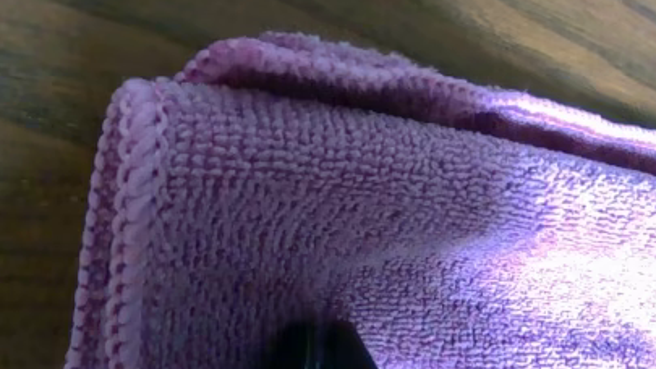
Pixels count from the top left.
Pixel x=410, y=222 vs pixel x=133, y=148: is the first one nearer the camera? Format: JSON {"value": false}
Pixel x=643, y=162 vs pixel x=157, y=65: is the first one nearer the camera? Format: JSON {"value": false}
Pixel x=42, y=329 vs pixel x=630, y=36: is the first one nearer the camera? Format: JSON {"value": true}
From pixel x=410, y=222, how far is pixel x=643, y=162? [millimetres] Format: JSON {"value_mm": 81}
